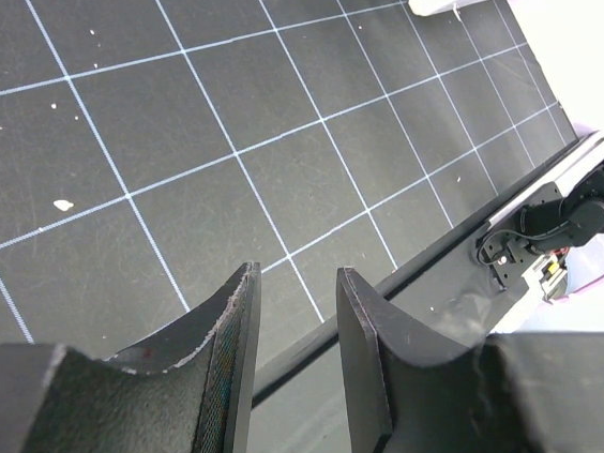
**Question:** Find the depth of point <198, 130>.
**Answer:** 15.0 in

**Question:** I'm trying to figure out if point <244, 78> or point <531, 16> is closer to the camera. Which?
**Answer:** point <244, 78>

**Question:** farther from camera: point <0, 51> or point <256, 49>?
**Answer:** point <256, 49>

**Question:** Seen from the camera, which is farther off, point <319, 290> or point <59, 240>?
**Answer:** point <319, 290>

